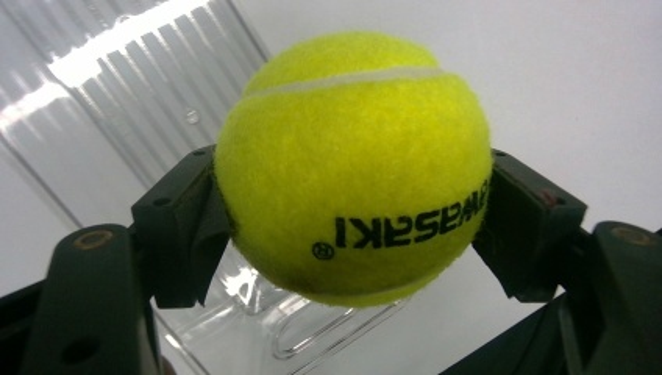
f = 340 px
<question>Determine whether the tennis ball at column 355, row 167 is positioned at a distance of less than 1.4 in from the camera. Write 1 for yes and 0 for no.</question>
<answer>0</answer>
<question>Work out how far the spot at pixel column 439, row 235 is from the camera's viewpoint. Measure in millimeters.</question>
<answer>60 mm</answer>
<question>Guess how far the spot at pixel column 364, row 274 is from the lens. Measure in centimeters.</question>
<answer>6.2 cm</answer>
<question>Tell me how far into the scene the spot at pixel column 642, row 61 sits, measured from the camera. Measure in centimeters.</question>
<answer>23.5 cm</answer>
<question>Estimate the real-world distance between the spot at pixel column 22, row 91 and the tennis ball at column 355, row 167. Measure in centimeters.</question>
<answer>21.4 cm</answer>
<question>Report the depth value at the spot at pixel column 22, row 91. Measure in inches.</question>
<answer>7.0 in</answer>
